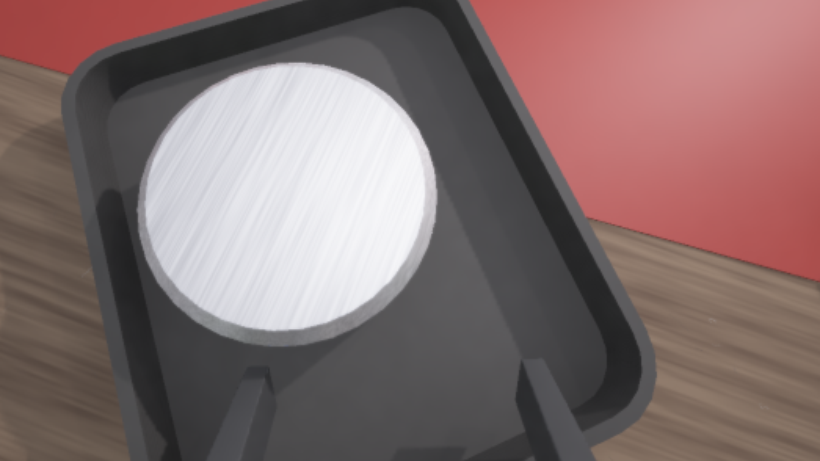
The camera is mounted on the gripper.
Q1. For the next grasp on the tray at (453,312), shift left or shift right?
Options: right | left
A1. right

Q2. Measure the sideways offset of the can from the jaws.
Options: right 3.0 centimeters | left 3.0 centimeters
A2. left 3.0 centimeters

Q3. Where does point (447,154) sit laterally compared with the fingertips?
Options: left 2.1 centimeters | right 2.1 centimeters
A3. right 2.1 centimeters

Q4. how should the end effector move to reach point (435,235), relative to itself
Options: right 1.5 centimeters / down 2.3 centimeters / forward 4.4 centimeters | right 1.5 centimeters / up 2.3 centimeters / forward 4.4 centimeters
A4. right 1.5 centimeters / up 2.3 centimeters / forward 4.4 centimeters

Q5. To line the tool tip up with the can, do you move up or down in the image?
Options: up | down
A5. up

Q6. How far away along the pointing direction is the can from the gripper fingertips?
A6. 1.8 centimeters.

